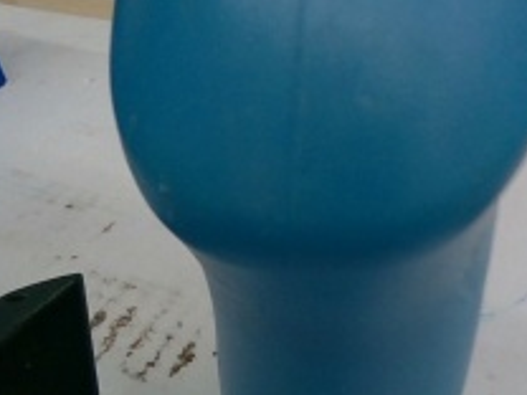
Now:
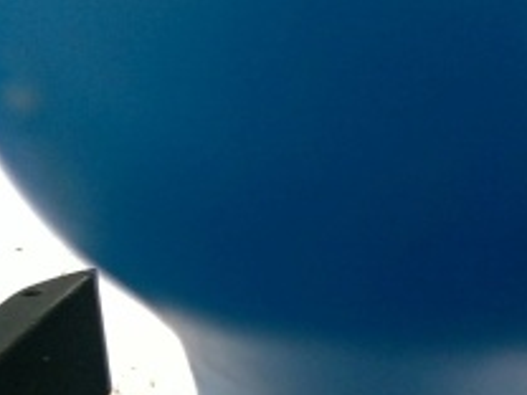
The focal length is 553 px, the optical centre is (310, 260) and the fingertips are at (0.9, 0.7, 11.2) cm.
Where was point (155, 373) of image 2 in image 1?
[182, 316]
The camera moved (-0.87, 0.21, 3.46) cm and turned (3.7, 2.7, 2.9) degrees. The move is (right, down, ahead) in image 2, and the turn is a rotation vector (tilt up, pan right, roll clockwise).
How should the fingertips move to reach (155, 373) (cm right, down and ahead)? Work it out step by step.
Match in image 1: (182, 316)
Lens distortion: small
Corrected for the turn = (182, 316) rotated by (-3.7, -2.7, -2.9) degrees = (157, 361)
Shift in y = 361 - 373 = -12 px
Pixels from centre = 361 - 260 = 101 px
Depth = (focal length * move down - pixels from centre * move ahead) / shift = (553 * 0.21 - 101 * 3.46) / (-12) = (116.13 - 349.46) / (-12) = -233.33 / (-12) = 19.4 cm
Right of the camera = (x - centre x) * depth / focal length = (155 - 310) * 19.4 / 553 = -5.4 cm
Down from the camera = (y - centre y) * depth / focal length = (373 - 260) * 19.4 / 553 = 4.0 cm
Offset = (right, down, depth) - fingertips = (-5.4, 4.0, 19.4) - (0.9, 0.7, 11.2) = (-6.3, 3.3, 8.2) cm
Between the fingers? no
